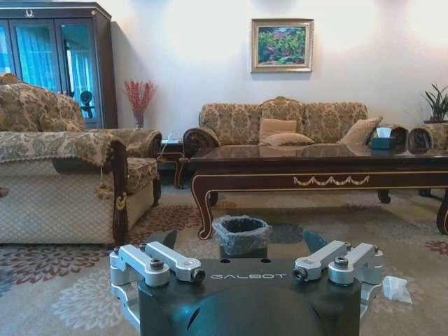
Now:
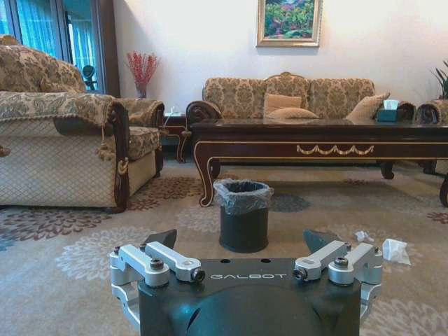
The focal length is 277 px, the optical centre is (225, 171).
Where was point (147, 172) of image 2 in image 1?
[145, 203]
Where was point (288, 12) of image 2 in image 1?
[281, 40]
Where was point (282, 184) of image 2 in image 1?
[280, 211]
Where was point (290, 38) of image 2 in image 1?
[283, 64]
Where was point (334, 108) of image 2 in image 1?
[329, 131]
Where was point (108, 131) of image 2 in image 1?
[107, 168]
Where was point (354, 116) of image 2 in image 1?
[348, 139]
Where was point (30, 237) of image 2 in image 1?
[27, 280]
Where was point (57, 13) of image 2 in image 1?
[56, 42]
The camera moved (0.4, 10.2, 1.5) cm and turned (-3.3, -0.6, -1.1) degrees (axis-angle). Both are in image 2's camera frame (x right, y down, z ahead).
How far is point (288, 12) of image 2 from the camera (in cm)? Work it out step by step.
Same point in image 1: (281, 40)
Lens distortion: small
With the camera's turn undone = (281, 40) rotated by (3.3, 0.6, 1.1) degrees = (288, 21)
Parallax in y = 21 - 12 = 9 px, too small to triangulate
Depth by eye: about 341.5 cm
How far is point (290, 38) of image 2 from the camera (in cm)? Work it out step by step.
Same point in image 1: (283, 64)
Lens distortion: small
With the camera's turn undone = (283, 64) rotated by (3.3, 0.6, 1.1) degrees = (290, 46)
Parallax in y = 46 - 38 = 8 px, too small to triangulate
Depth by eye: about 348.8 cm
